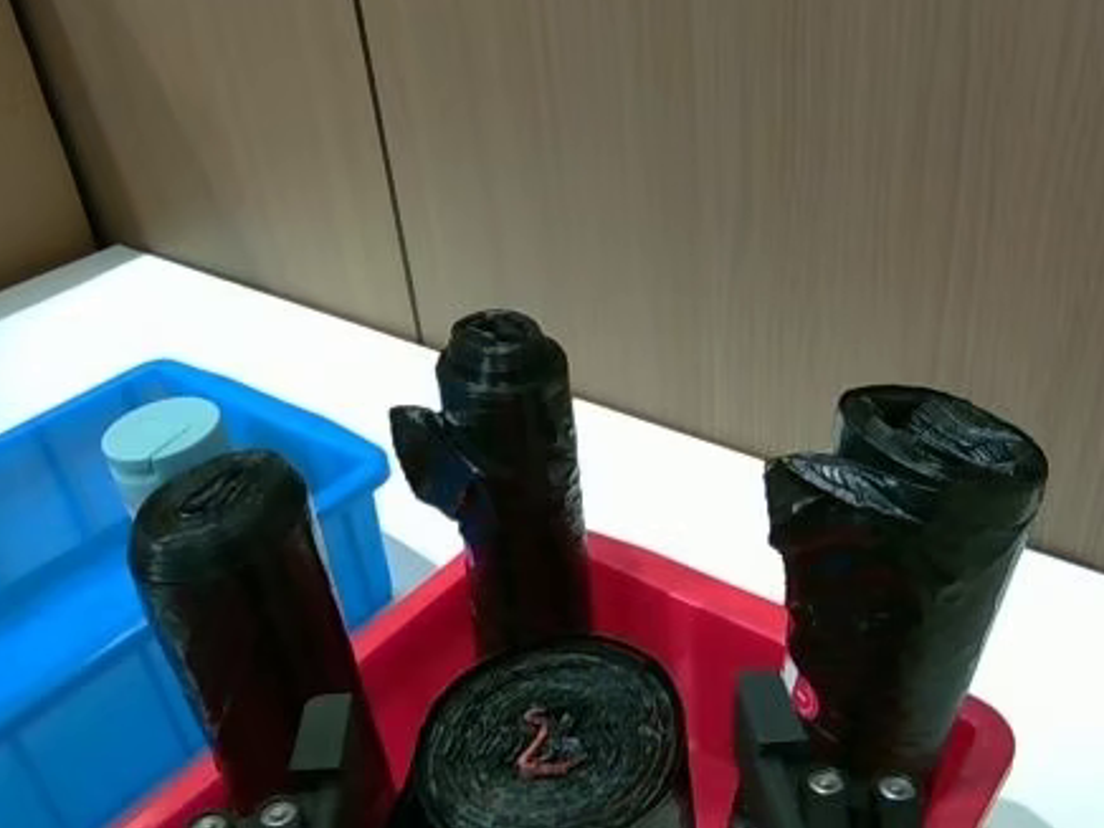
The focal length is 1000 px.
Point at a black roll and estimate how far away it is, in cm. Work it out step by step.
Position in the image: (489, 459)
Endpoints: (416, 492), (577, 469)
Size in the image = √((577 − 416)² + (492 − 469)²) = 163 px
Real size ≈ 4.9 cm
Distance from the camera = focal length × real size ÷ size in the image = 1000 × 4.9 ÷ 163 = 30.1 cm
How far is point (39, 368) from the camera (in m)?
0.676
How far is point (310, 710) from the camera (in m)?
0.159
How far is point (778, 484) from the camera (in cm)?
23.1
